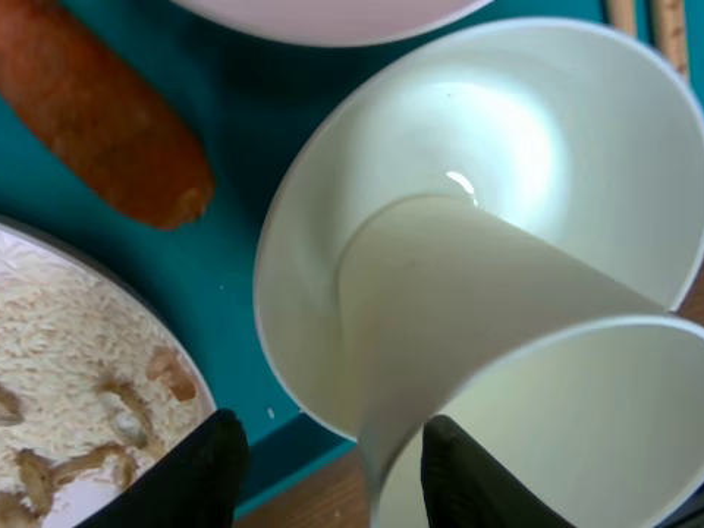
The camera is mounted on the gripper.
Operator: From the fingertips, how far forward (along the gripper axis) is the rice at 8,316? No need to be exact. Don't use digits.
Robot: five centimetres
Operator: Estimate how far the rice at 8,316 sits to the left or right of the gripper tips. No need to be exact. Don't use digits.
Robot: ten centimetres to the left
